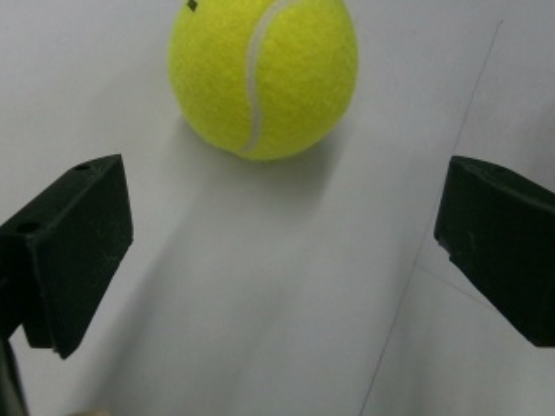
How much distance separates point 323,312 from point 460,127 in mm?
124

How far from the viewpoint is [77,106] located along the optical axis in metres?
0.149

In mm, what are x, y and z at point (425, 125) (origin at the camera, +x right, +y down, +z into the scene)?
(73, -40, 188)

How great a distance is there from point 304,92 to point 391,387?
100 mm

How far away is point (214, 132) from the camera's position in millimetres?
124

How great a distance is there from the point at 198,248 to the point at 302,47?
7.5cm

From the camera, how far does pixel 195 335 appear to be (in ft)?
0.395

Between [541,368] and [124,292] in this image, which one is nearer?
[124,292]

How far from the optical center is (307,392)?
0.121m

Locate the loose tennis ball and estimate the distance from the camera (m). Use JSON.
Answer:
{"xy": [264, 73], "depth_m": 0.107}

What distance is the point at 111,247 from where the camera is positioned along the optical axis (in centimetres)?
9.1

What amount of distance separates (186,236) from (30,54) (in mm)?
108

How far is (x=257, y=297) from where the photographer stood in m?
0.131

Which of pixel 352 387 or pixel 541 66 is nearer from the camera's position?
pixel 352 387

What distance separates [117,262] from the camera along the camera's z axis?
0.094 m

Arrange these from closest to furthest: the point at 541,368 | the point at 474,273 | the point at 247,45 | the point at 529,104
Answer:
the point at 474,273, the point at 247,45, the point at 541,368, the point at 529,104

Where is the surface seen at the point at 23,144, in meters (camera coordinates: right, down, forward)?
(-0.096, -0.024, 0.136)

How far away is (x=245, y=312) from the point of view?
0.127 meters
